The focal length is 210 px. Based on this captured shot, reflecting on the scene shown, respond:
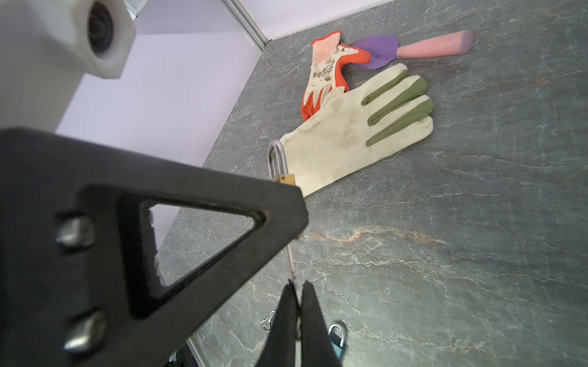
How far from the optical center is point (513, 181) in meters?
0.213

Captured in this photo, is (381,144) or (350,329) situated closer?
(350,329)

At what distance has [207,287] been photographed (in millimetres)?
64

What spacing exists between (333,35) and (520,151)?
391 millimetres

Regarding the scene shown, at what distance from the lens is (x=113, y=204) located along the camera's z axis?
63 mm

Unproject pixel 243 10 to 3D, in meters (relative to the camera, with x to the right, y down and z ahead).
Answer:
(-0.160, -0.511, 0.650)

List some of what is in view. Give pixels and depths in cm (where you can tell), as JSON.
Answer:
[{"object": "small loose key", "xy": [267, 321], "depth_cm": 7.3}, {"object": "purple trowel", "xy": [433, 46], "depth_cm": 29.1}, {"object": "white-and-green glove", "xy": [351, 133], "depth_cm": 34.4}, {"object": "thin key blade", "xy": [290, 252]}]

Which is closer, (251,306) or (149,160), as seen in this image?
(149,160)

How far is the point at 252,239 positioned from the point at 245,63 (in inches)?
30.00

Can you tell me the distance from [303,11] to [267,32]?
17.3cm

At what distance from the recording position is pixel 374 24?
0.419m

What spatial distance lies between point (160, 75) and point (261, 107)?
27.9 centimetres

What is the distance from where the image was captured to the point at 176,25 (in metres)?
0.558

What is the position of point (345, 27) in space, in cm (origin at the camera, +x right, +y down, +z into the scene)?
(11.8, -33.3, 47.1)

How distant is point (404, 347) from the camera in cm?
21.8

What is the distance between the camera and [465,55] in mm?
287

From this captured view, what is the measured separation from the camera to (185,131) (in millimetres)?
615

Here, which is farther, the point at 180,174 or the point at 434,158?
the point at 434,158
